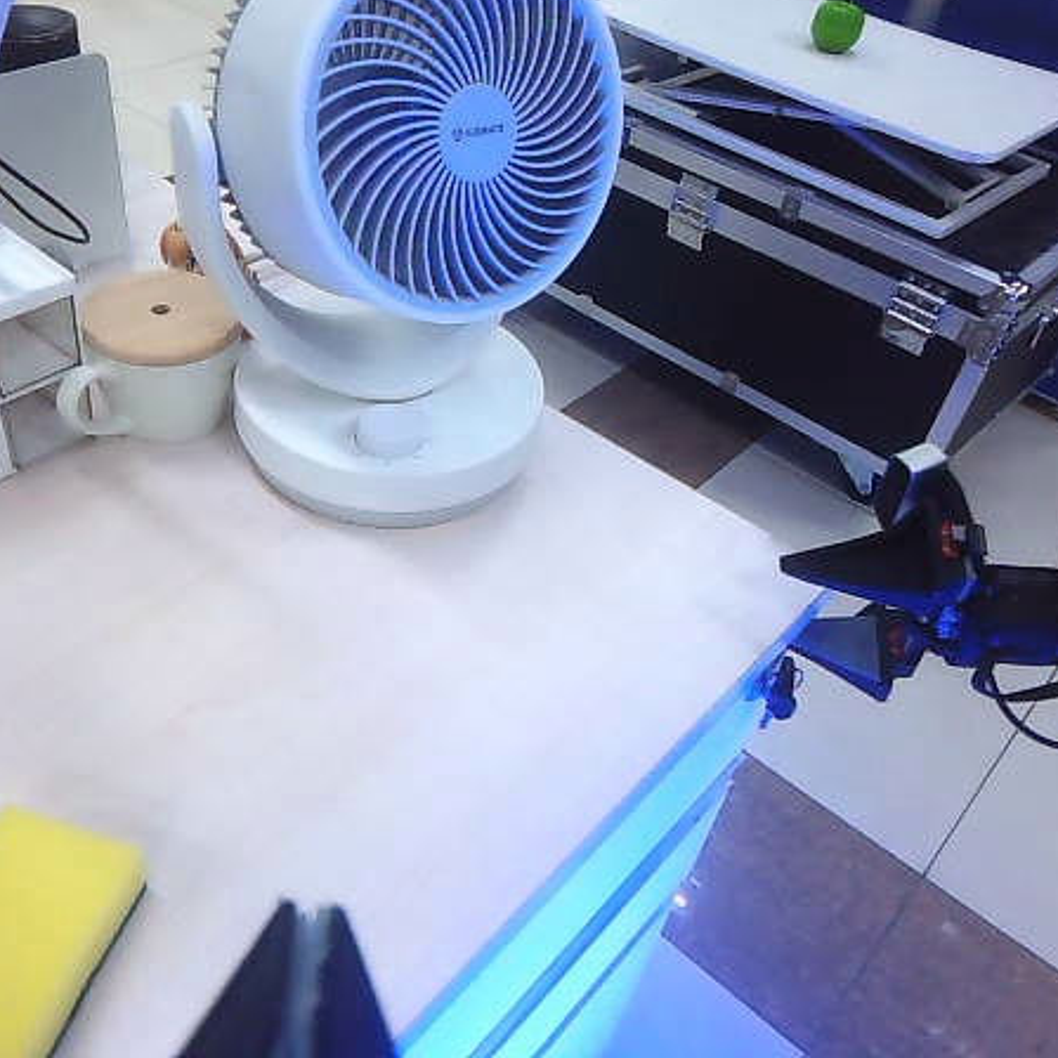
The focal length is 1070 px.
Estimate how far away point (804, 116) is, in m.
1.73
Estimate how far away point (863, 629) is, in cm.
66.8
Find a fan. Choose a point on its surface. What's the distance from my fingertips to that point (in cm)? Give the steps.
Where the fingertips would meet: pixel (309, 923), depth ≈ 9.5 cm
Fan: pixel (412, 147), depth ≈ 53.2 cm
Ahead = object depth - fingertip depth = 53.2 - 9.5 = 43.7 cm
Right of the fingertips ≈ 0.8 cm
Down from the fingertips ≈ -21.0 cm
Straight-line distance = sqrt(ahead^2 + right^2 + down^2) = sqrt(43.7^2 + 0.8^2 + (-21.0)^2) = 48.5 cm
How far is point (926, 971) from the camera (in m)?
1.25
